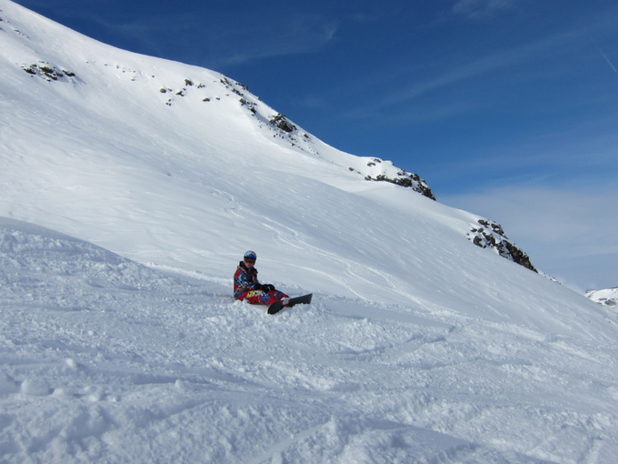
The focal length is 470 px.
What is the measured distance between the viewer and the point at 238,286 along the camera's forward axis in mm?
8234

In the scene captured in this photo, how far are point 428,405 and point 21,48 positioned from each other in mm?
51247

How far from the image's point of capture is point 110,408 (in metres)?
3.56

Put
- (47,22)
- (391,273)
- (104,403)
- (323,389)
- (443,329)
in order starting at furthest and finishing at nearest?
(47,22)
(391,273)
(443,329)
(323,389)
(104,403)

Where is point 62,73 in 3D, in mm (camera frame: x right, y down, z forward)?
(-22911, -14725, 43864)

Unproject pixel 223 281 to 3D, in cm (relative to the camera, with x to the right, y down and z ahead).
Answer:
(-180, 104, 983)

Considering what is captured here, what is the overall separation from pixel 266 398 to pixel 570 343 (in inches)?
303

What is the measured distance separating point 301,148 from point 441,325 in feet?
141

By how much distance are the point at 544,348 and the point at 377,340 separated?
362 centimetres

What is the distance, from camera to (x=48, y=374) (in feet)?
12.9

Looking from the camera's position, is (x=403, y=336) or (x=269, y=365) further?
(x=403, y=336)

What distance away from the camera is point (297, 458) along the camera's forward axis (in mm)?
3608

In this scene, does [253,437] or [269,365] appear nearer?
[253,437]

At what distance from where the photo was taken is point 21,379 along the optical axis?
373 cm

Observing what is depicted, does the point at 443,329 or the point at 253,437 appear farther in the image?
the point at 443,329

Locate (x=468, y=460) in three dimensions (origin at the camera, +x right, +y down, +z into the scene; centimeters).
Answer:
(139, 200, 408)

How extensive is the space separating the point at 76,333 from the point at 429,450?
3.83 meters

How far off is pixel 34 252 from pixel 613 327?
24413 millimetres

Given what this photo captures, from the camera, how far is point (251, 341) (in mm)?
6351

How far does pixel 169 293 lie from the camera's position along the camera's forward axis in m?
7.99

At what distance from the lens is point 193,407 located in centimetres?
394

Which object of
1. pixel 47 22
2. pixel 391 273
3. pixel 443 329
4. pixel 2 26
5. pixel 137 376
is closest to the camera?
pixel 137 376

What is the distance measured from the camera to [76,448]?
10.3ft
